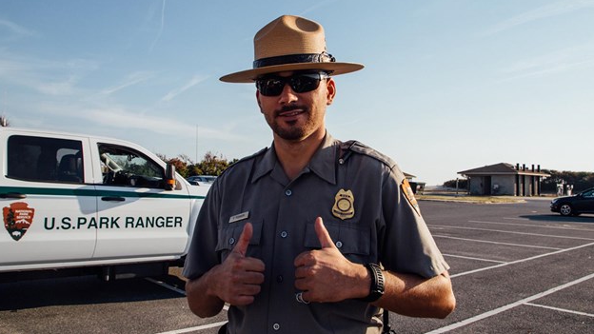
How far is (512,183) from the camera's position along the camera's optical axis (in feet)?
173

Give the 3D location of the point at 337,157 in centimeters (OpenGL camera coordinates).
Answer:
(16, 4, -193)

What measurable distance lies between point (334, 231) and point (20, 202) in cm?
486

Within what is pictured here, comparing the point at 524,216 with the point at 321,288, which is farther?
the point at 524,216

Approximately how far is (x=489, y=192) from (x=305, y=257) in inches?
2265

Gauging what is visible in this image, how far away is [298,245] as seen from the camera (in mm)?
1780

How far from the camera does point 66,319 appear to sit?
5.49 meters

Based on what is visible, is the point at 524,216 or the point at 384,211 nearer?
the point at 384,211

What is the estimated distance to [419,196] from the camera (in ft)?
132

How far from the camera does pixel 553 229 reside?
656 inches

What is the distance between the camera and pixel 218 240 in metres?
2.02

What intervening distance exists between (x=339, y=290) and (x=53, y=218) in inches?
198

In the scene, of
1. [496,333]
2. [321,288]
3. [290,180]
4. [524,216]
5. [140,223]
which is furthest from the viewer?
[524,216]

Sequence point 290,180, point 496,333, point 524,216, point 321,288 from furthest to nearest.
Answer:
point 524,216 → point 496,333 → point 290,180 → point 321,288

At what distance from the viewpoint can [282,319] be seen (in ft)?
5.56

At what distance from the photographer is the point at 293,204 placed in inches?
73.1

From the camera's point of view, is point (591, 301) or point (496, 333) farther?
point (591, 301)

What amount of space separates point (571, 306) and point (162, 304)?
5303 millimetres

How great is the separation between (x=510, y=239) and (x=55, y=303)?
38.8 feet

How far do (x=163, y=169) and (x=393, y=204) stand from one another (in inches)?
216

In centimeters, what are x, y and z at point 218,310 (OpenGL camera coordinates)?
(-32, -59, -198)

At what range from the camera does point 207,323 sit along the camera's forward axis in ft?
17.9

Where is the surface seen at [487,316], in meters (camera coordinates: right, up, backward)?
(2.28, -1.79, -5.76)
